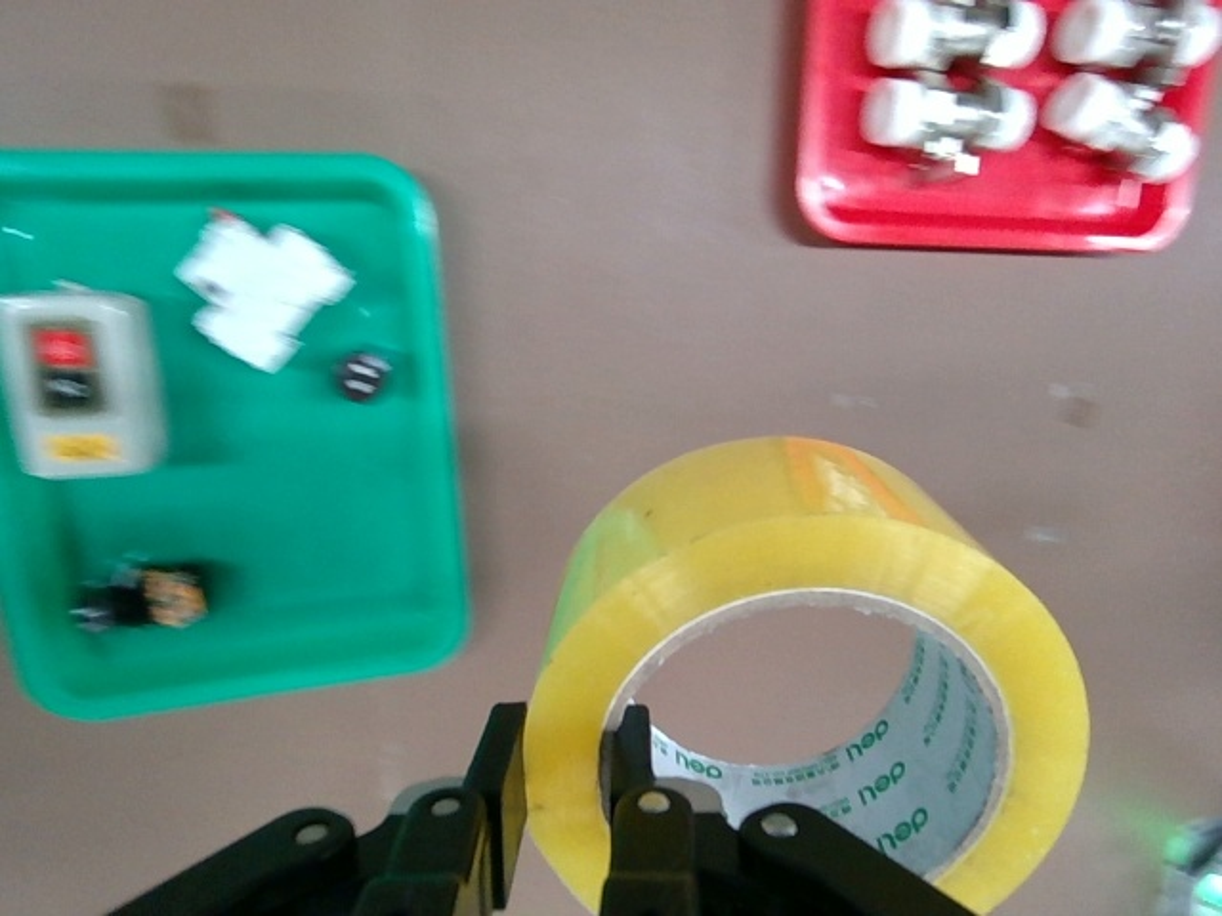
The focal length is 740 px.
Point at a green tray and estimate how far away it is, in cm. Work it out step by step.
Location: (316, 500)
Endpoints: (234, 155), (234, 699)
Size in the image = 699 - 155 = 544 px
Real size ≈ 33.6 cm
Depth = focal length · real size / size in the image = 740 · 33.6 / 544 = 45.7 cm
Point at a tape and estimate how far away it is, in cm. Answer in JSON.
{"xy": [961, 781], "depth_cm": 15.7}
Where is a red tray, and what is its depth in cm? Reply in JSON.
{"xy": [1045, 195], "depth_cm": 56.7}
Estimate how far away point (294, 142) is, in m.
0.431
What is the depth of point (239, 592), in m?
0.489
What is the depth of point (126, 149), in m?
0.411
